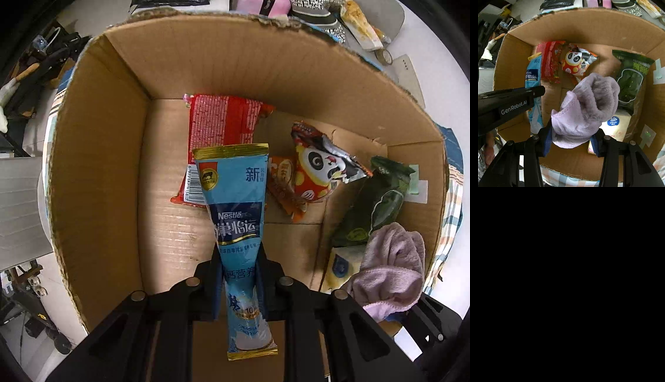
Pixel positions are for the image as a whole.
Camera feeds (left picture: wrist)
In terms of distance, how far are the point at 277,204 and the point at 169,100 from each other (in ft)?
0.492

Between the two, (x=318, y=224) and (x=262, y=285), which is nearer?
(x=262, y=285)

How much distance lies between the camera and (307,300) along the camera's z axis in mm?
64

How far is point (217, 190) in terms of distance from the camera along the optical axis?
0.314 ft

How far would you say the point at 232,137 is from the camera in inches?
5.07

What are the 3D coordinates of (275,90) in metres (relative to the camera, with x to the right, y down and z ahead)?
(0.031, -0.088, 0.123)

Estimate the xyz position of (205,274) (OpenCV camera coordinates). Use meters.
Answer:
(-0.017, 0.039, 0.088)

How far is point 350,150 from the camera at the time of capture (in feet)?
0.590

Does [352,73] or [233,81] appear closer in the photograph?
[352,73]

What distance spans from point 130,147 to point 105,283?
10.9cm

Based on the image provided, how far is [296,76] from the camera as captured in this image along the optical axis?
0.326ft

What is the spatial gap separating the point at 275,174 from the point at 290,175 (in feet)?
0.047

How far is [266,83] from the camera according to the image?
11.5 centimetres

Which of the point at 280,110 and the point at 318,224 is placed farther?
the point at 318,224

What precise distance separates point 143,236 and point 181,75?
14.8cm

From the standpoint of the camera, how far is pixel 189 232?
0.166m

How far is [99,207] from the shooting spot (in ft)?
0.305
